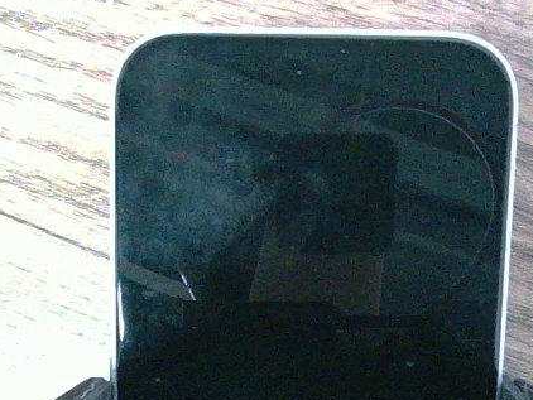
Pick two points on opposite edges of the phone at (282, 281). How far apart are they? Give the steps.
True span: about 7.0 cm
Endpoints: (116, 281), (505, 282)
Apparent span = sqrt((505 - 116)^2 + (282 - 281)^2) = 389 px
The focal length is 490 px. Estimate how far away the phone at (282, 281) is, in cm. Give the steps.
Depth = focal length * true span / apparent span = 490 * 7.0 / 389 = 8.8 cm
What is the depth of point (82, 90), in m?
0.123
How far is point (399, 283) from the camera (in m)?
0.088
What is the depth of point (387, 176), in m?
0.087
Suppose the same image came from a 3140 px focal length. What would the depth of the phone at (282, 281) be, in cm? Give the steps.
Depth = focal length * true span / apparent span = 3140 * 7.0 / 389 = 56.5 cm
